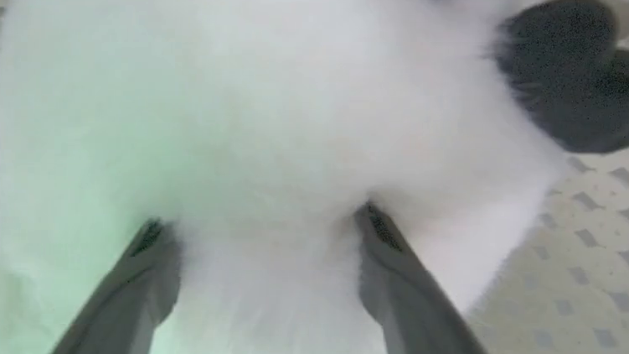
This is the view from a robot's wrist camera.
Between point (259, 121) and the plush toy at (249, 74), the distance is eleven millimetres.
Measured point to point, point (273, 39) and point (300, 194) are thirty-seven millimetres apart.
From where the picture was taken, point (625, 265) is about one hundred fifteen millimetres away.
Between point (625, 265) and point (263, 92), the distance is one hundred seven millimetres.
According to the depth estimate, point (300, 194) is one hundred millimetres from the camera.
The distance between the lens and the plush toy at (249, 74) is ninety-six millimetres.
